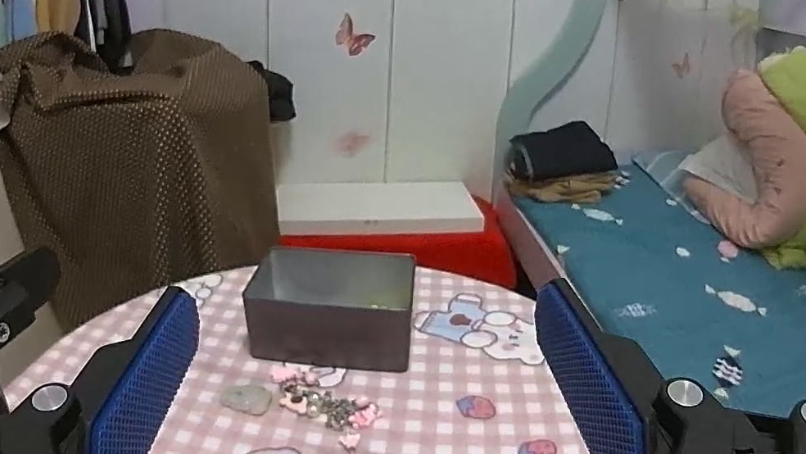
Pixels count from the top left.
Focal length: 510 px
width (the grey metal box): 14 centimetres
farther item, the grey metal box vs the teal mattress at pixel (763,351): The teal mattress
